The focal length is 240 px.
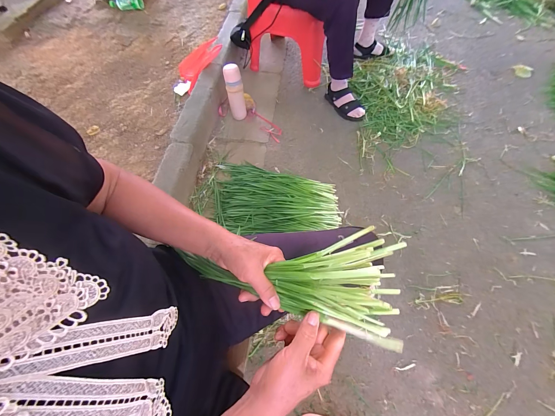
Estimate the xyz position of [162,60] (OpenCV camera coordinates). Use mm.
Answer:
(-642, -823, 1357)

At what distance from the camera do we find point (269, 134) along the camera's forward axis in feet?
3.575

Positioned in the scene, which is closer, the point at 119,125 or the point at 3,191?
the point at 3,191

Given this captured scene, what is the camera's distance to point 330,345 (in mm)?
290

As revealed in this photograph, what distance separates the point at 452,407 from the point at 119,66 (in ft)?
6.472

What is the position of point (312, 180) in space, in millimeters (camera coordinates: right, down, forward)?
(134, -107, 940)

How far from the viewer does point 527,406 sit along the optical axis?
637 millimetres

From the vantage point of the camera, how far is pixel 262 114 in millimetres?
1208

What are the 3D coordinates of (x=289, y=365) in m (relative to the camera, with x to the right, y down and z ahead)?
(0.013, 0.170, 0.263)

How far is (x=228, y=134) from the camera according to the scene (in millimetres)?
1096

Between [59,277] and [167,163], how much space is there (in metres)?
0.741

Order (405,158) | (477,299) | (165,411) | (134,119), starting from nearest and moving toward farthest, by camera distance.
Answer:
(165,411)
(477,299)
(405,158)
(134,119)

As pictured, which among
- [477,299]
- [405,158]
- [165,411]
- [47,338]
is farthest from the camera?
[405,158]

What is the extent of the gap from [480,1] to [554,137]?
46.48 inches

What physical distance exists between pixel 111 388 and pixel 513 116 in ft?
5.326

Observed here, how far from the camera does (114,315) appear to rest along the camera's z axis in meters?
0.201

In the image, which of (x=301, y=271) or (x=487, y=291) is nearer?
(x=301, y=271)

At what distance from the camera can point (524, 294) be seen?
76.2 cm

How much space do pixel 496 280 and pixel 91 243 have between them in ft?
3.444

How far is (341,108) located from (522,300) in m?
0.939

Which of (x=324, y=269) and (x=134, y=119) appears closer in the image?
(x=324, y=269)

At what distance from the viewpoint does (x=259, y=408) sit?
0.251 meters

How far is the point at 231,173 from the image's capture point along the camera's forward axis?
97.9 cm
